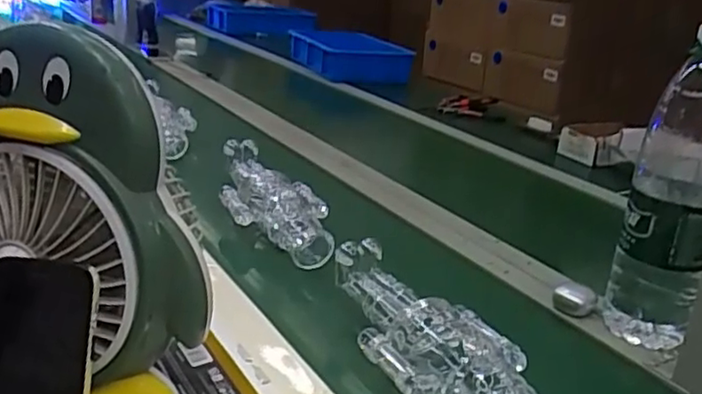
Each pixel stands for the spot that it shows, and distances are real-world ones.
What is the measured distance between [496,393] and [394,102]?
1290mm

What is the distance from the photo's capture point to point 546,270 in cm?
80.5

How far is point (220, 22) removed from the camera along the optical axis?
9.013 feet

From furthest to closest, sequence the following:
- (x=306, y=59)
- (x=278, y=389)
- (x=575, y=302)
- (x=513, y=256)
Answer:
(x=306, y=59) > (x=513, y=256) > (x=575, y=302) > (x=278, y=389)

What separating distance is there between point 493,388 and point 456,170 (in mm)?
891

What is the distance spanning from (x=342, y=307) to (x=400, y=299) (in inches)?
3.12

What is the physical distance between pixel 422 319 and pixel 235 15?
218.0 centimetres

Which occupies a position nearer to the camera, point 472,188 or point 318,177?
point 318,177

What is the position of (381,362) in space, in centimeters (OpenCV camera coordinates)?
(2.7, 14.6, 57.8)

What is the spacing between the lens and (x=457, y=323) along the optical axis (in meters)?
0.58

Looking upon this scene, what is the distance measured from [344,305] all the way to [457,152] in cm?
74.4

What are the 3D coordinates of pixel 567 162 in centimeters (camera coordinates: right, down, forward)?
(41.7, -6.6, 126.1)

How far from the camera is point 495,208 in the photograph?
4.469ft

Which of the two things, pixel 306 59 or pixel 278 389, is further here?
pixel 306 59

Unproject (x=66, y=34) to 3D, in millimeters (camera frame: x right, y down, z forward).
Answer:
(-200, -114, 464)

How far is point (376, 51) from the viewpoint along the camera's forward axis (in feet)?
5.92

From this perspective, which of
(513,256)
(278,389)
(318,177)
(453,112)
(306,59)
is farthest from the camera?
(306,59)

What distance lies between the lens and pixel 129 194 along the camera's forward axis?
0.46 meters

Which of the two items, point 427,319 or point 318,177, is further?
point 318,177

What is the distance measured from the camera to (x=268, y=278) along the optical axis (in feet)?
2.64

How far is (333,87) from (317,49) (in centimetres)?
11.4

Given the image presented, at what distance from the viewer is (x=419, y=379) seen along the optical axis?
546 millimetres

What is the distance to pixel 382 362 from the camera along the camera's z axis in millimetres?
578
